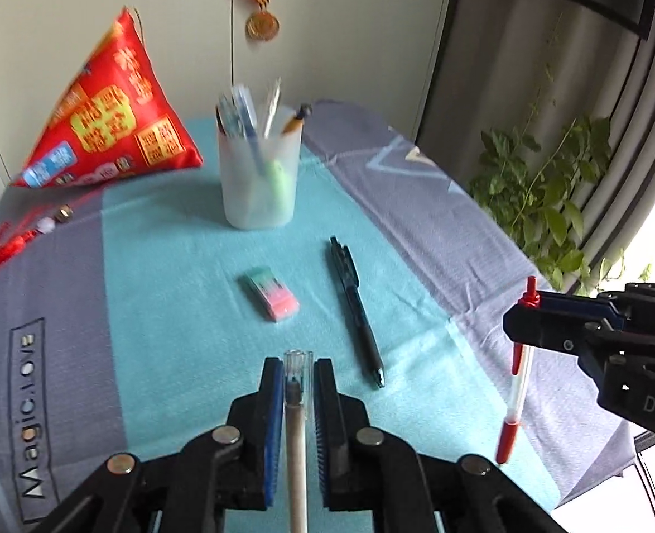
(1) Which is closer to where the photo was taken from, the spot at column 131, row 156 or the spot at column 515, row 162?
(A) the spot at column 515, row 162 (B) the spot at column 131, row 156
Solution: (B) the spot at column 131, row 156
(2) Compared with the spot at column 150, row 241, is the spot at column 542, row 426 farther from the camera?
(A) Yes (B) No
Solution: (B) No
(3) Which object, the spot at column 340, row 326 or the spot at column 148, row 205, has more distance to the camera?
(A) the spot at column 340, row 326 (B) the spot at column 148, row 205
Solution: (B) the spot at column 148, row 205
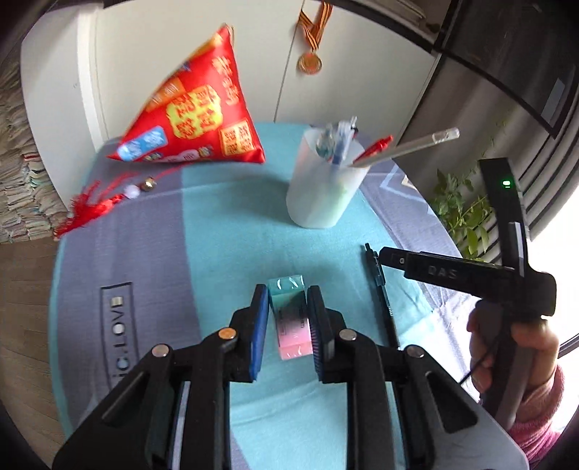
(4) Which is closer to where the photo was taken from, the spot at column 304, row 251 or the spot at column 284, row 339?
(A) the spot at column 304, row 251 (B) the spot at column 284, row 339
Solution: (B) the spot at column 284, row 339
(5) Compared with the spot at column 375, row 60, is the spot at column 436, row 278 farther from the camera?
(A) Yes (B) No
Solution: (B) No
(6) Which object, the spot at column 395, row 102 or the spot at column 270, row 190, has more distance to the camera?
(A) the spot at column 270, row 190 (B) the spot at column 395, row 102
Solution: (B) the spot at column 395, row 102
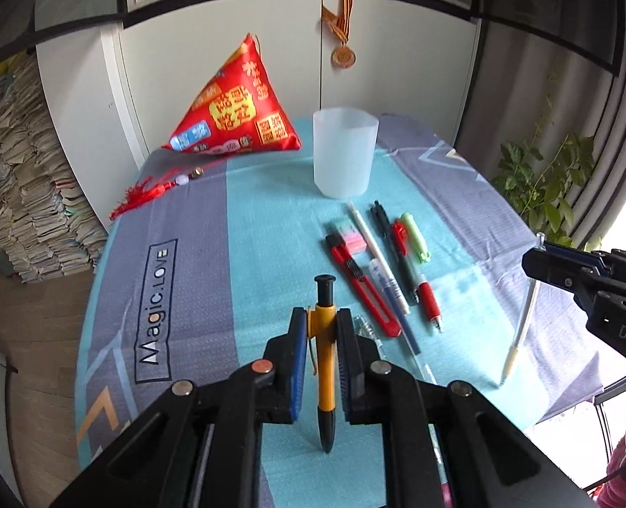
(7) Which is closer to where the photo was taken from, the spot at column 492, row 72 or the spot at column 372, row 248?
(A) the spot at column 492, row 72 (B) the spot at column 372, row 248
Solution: (B) the spot at column 372, row 248
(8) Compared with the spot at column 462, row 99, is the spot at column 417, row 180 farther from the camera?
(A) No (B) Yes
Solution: (A) No
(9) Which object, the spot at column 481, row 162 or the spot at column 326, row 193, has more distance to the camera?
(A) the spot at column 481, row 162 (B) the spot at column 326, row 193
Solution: (A) the spot at column 481, row 162
